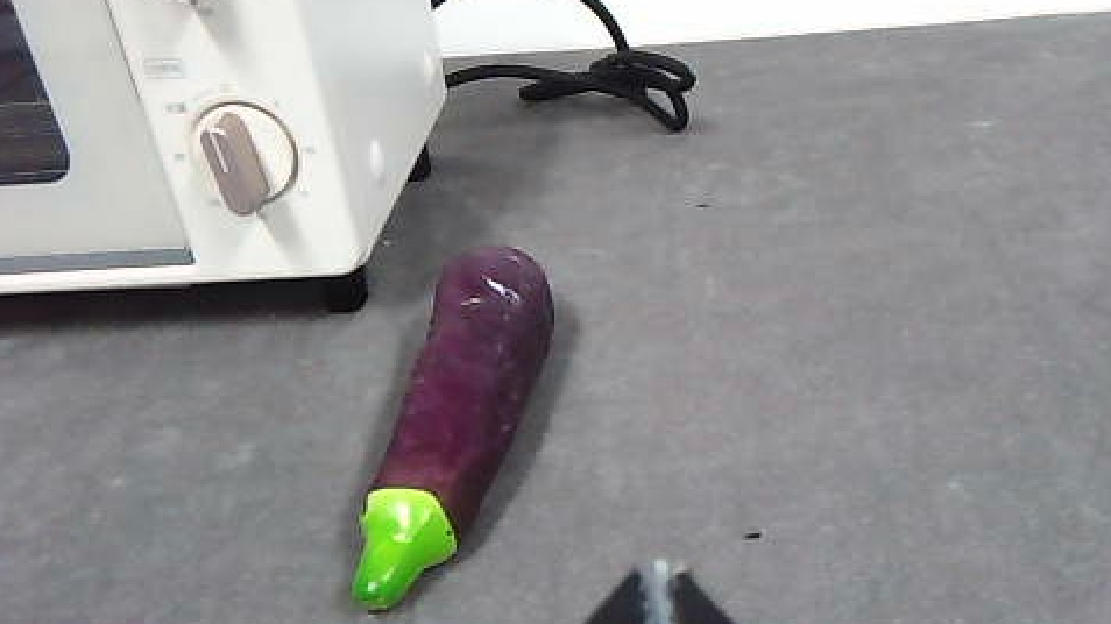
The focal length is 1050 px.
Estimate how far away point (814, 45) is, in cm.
74.1
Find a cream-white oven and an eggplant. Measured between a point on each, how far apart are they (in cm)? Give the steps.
Cream-white oven: pixel (173, 80), depth ~ 36.4 cm
Eggplant: pixel (485, 350), depth ~ 34.5 cm
Difference in the image plane ~ 14.5 cm
Depth difference = 36.4 - 34.5 = 1.9 cm
Distance = sqrt(difference in the image plane**2 + depth difference**2) = sqrt(14.5**2 + 1.9**2) = 14.6 cm
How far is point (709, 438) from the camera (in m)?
0.36
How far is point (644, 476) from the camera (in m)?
0.34
